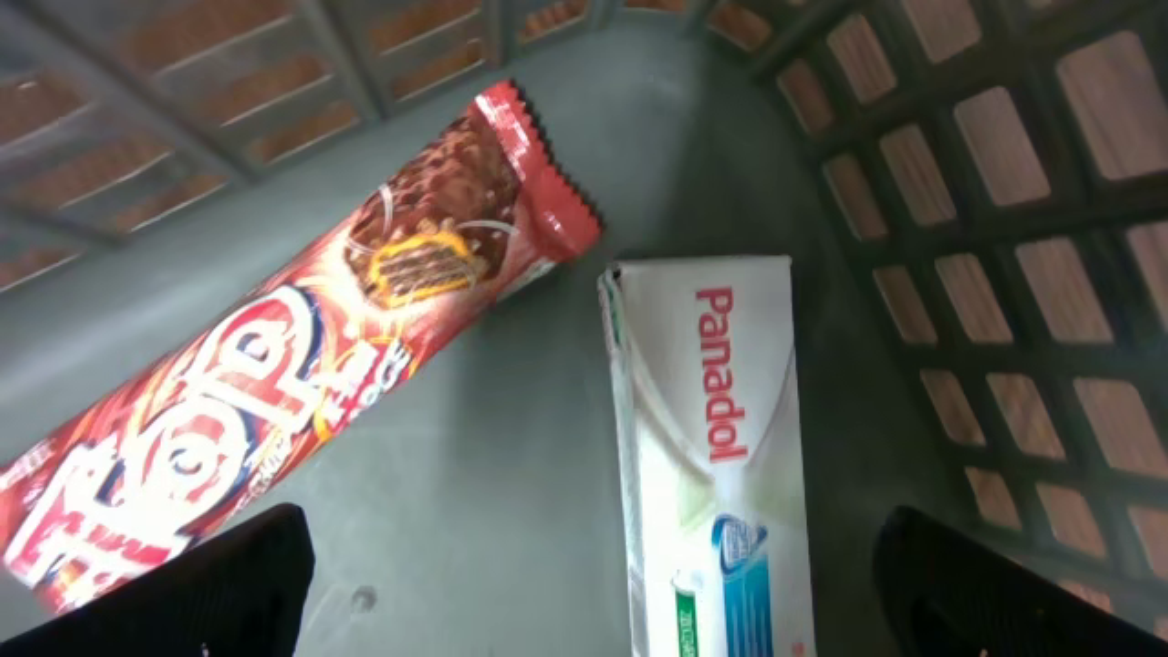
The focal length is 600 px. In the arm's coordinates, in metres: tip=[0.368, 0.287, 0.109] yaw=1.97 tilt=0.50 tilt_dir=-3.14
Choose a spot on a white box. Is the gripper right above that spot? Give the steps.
White box: at (699, 327)
Going straight down, the gripper lands at: (527, 441)
Error right in the image ≈ 0.044 m
Error up in the image ≈ 0.035 m
Image right, in the arm's axes = (cos(yaw), sin(yaw)) = (cos(1.97), sin(1.97)) = (-0.389, 0.921)
Image up, in the arm's axes = (-sin(yaw), cos(yaw)) = (-0.921, -0.389)
Move = error right * image right + error up * image up = 0.044 * (-0.389, 0.921) + 0.035 * (-0.921, -0.389) = (-0.049, 0.027) m
Goal = tip + move = (0.368, 0.287) + (-0.049, 0.027) = (0.319, 0.314) m
Distance to move = sqrt((-0.049)^2 + 0.027^2) = 0.056 m
Lined up (within 0.02 m)? 0.056 >= 0.02, so no
